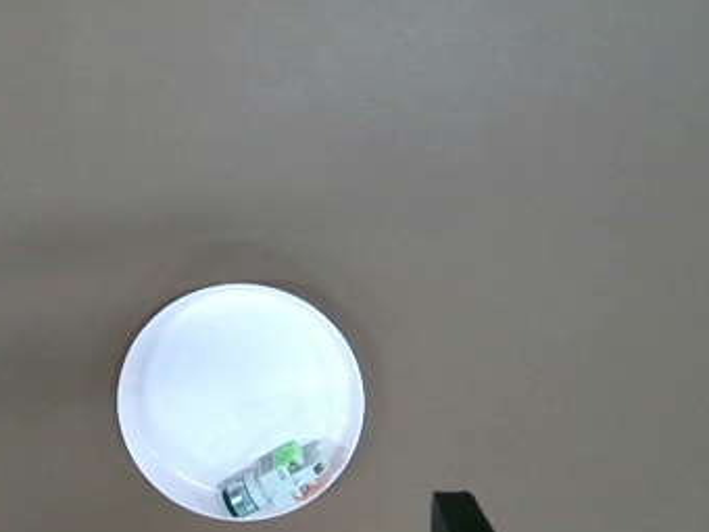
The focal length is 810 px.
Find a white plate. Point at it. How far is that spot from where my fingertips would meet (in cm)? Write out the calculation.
Where the fingertips would meet: pixel (193, 510), depth ≈ 16.4 cm
White plate: pixel (238, 370), depth ≈ 61.2 cm
Ahead = object depth − fingertip depth = 61.2 − 16.4 = 44.8 cm
Right of the fingertips ≈ 0.5 cm
Down from the fingertips ≈ 5.7 cm
Total distance = √(ahead² + right² + down²) = √(44.8² + 0.5² + 5.7²) = 45.2 cm
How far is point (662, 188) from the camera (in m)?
0.59
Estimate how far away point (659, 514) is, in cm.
62.3
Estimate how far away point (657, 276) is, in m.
0.60
